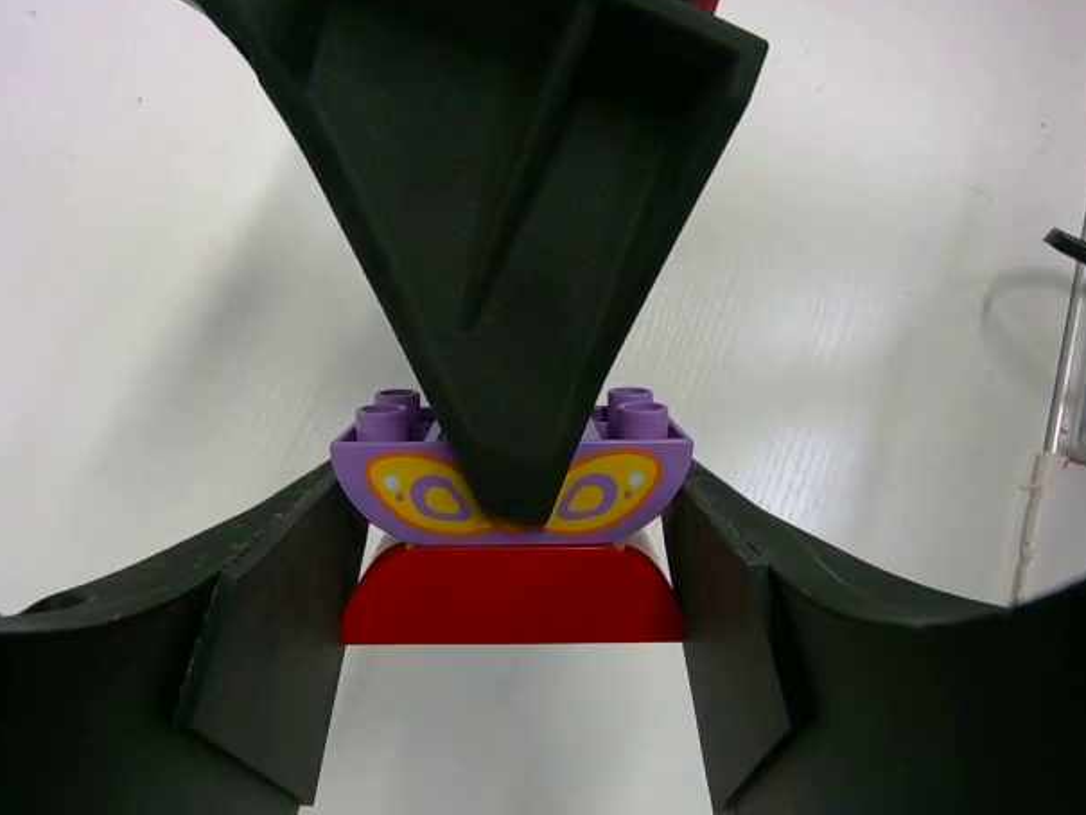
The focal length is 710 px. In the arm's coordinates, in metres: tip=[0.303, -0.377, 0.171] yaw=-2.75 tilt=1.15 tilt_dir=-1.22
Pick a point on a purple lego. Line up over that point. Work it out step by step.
Purple lego: at (392, 464)
Where the gripper would land: (513, 472)
Gap right in the picture ≈ -0.021 m
Gap up in the picture ≈ -0.003 m
Picture right, in the arm's axes = (cos(yaw), sin(yaw)) = (cos(-2.75), sin(-2.75)) = (-0.924, -0.382)
Picture up, in the arm's axes = (-sin(yaw), cos(yaw)) = (0.382, -0.924)
Move = gap right × picture right + gap up × picture up = -0.021 × (-0.924, -0.382) + (-0.003) × (0.382, -0.924) = (0.018, 0.011) m
Target = tip + move = (0.303, -0.377) + (0.018, 0.011) = (0.321, -0.366) m
Length of the move = √(0.018² + 0.011²) = 0.021 m
Already lined up (within 0.02 m)? 0.021 ≥ 0.02, so no
